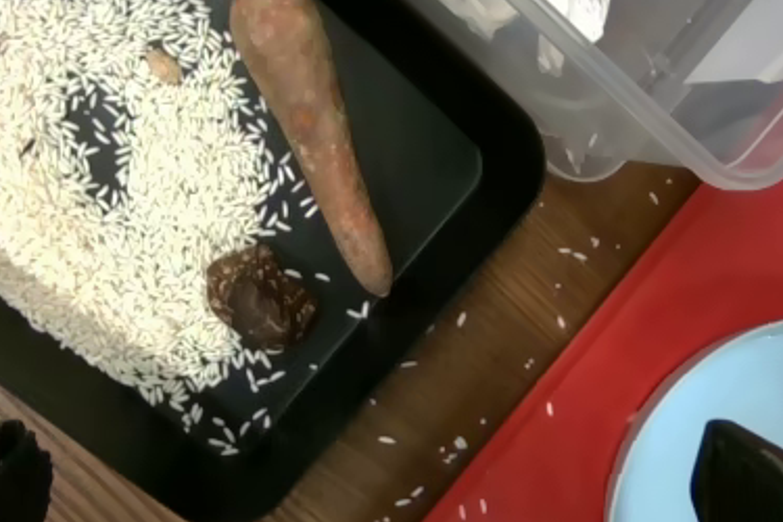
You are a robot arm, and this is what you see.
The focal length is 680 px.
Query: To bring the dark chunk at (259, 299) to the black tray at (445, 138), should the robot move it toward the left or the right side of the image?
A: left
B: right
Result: B
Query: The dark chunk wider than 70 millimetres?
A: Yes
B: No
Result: B
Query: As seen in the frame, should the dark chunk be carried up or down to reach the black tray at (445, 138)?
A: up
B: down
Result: A
